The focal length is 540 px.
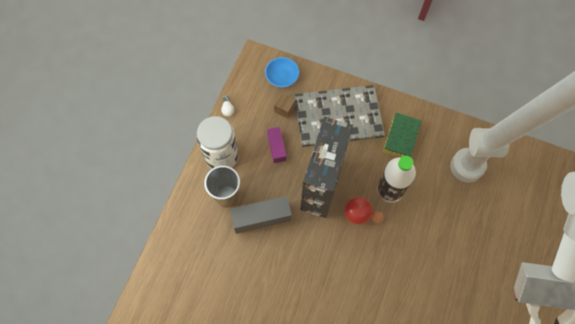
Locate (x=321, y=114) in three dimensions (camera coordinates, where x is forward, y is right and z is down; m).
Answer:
(1.371, 0.087, -0.119)

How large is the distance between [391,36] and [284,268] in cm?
158.7

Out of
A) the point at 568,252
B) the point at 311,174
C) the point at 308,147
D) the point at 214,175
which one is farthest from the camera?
the point at 308,147

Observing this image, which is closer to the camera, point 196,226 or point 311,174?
point 311,174

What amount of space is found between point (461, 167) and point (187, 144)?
4.355 feet

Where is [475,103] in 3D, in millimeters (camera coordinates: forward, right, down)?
(2393, 831, -256)

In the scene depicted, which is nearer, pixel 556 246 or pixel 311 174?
pixel 311 174

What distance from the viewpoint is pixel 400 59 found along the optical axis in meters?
2.471

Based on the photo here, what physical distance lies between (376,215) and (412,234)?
101 millimetres

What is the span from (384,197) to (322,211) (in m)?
0.157

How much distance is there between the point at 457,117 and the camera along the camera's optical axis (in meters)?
1.384

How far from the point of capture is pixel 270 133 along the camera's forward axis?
1.331m

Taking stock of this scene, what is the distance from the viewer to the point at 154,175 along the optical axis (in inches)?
89.28

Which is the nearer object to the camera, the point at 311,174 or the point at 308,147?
the point at 311,174

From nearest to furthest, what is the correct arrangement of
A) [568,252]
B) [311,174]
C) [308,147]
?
[568,252] < [311,174] < [308,147]

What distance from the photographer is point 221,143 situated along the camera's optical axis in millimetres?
1196

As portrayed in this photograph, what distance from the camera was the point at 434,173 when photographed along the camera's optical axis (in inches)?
52.35

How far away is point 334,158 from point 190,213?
1.291 ft

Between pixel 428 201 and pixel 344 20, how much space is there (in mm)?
1453

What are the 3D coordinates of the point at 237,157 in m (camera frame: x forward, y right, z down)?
(1.316, -0.122, -0.012)

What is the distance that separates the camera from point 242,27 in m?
2.528

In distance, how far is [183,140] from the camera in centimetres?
232.5

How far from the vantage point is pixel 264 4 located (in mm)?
2574
